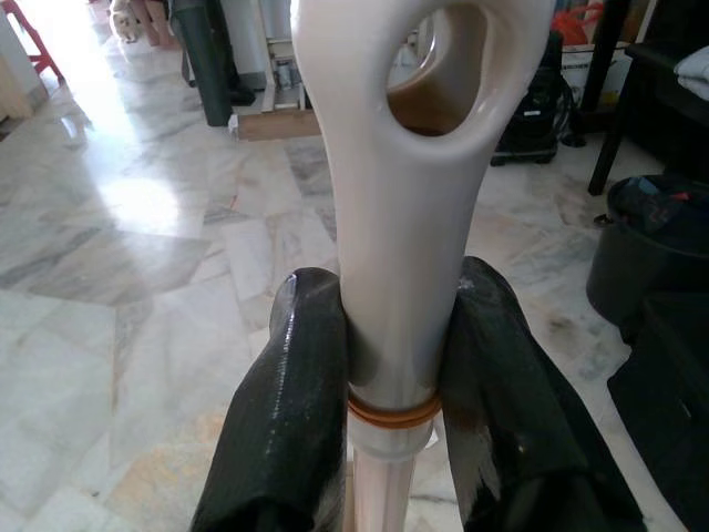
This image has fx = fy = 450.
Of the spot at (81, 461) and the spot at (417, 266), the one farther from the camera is the spot at (81, 461).
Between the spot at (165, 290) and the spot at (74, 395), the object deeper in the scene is the spot at (165, 290).
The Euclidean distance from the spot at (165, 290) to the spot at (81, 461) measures 45.9 cm.
